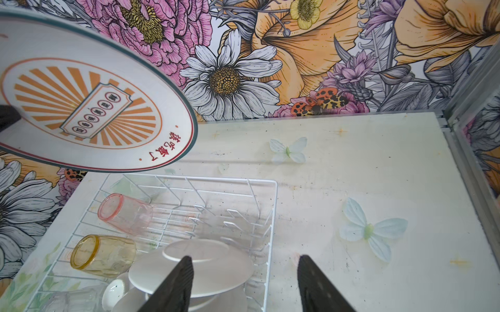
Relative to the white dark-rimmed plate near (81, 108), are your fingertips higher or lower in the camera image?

Lower

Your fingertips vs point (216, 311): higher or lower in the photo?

Higher

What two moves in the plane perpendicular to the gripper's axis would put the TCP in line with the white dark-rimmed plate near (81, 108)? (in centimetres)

16.0 cm to the left / 5.7 cm up

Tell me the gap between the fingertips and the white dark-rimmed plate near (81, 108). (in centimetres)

20.8 cm

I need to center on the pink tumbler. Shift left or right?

Left

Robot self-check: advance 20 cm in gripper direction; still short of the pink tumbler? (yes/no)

Yes

